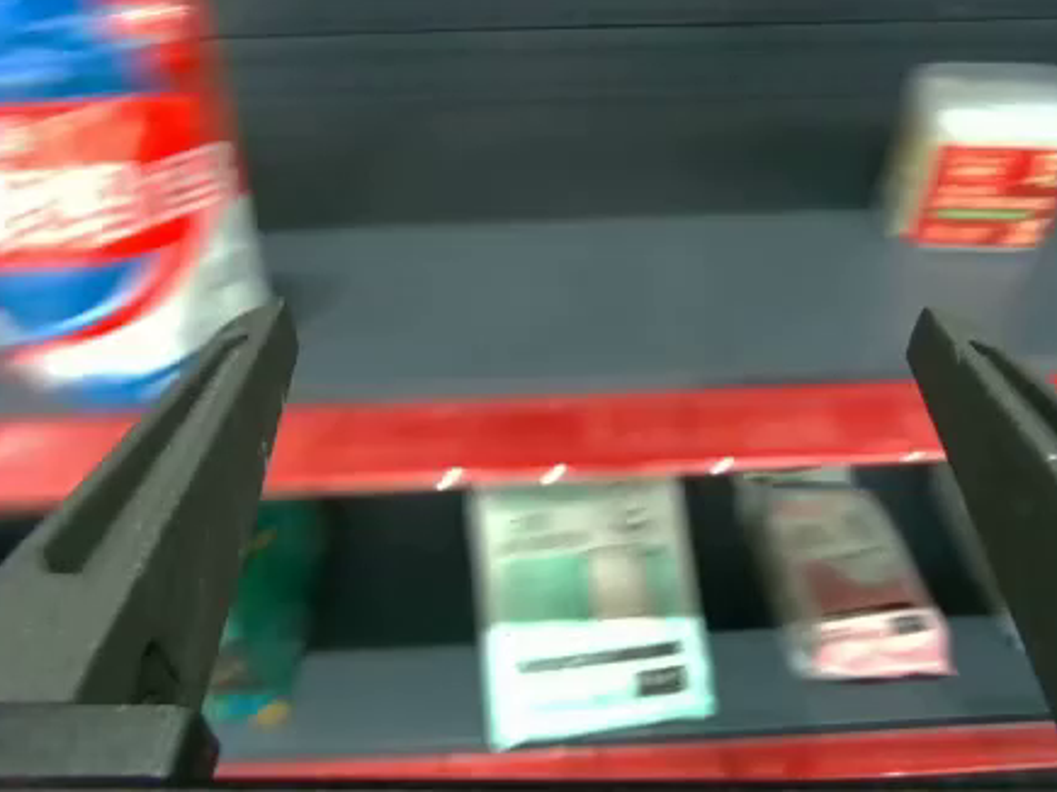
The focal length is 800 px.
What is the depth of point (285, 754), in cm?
65.6
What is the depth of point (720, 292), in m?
0.41
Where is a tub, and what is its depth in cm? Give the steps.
Pixel: (987, 149)
Endpoints: (995, 246), (1003, 64)
Apparent size = sqrt((1003 - 995)**2 + (246 - 64)**2) = 182 px
Actual size ~ 9.1 cm
Depth = focal length * actual size / apparent size = 800 * 9.1 / 182 = 40.0 cm
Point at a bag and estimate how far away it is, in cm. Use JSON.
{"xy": [15, 161], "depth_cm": 30.1}
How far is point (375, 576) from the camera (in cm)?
76.0
